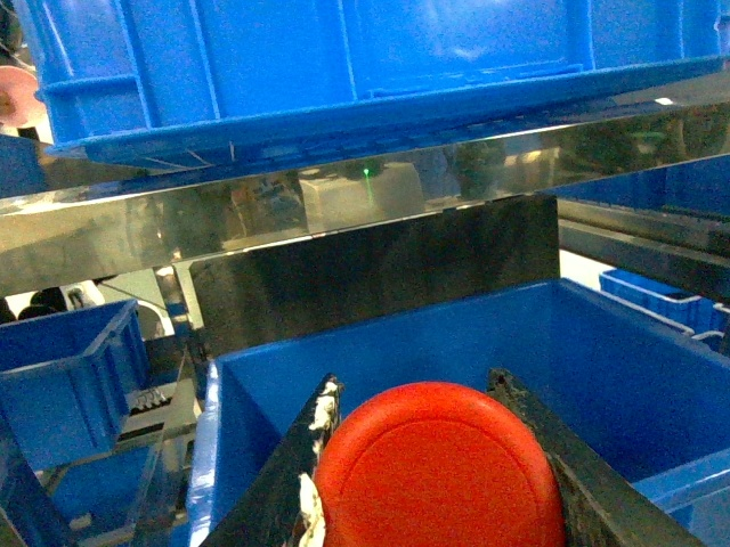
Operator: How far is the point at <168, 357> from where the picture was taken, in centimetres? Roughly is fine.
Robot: It's 103 cm away.
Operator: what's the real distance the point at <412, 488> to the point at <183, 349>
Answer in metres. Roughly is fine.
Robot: I'd say 1.06 m.
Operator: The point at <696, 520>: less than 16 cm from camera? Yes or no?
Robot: No
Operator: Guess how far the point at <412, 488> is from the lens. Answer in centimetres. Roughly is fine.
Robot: It's roughly 7 cm from the lens.
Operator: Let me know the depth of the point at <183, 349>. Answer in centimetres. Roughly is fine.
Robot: Around 103 cm.
